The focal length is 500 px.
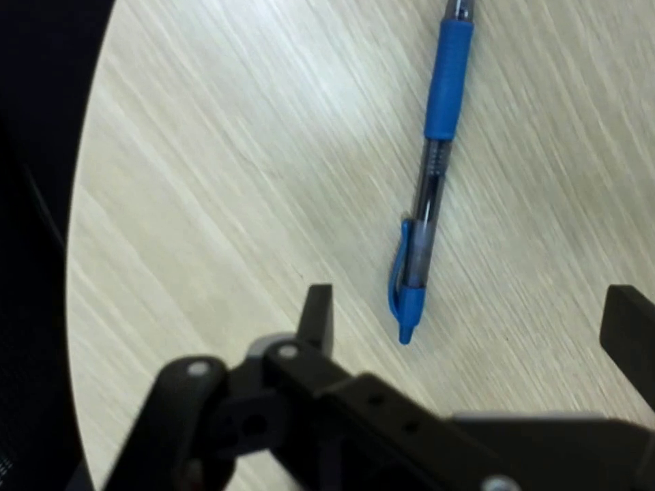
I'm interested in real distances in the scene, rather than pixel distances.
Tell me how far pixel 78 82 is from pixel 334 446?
41.9 centimetres

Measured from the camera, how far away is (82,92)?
16.77 inches

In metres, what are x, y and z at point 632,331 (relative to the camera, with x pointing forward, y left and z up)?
(0.134, -0.086, -0.024)

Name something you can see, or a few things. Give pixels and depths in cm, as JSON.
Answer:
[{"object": "pen", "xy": [432, 183], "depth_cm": 17.8}]

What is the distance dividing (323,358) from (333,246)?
0.085 m

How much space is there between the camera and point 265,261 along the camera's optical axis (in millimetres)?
200

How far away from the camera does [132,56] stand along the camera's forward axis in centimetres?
17.6

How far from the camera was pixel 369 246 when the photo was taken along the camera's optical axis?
0.195 meters

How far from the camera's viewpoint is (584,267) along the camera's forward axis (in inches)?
7.51

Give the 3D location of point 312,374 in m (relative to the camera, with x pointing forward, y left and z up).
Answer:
(0.107, 0.003, -0.027)

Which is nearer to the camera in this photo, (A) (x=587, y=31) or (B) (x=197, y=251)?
(A) (x=587, y=31)

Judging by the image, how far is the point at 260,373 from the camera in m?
0.115

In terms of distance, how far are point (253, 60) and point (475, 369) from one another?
15.2 cm

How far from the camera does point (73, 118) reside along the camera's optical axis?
1.429 feet

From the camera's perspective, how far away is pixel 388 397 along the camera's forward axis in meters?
0.091

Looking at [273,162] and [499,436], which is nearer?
[499,436]

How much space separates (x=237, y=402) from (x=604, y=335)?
0.377 feet

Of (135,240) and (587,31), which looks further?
(135,240)
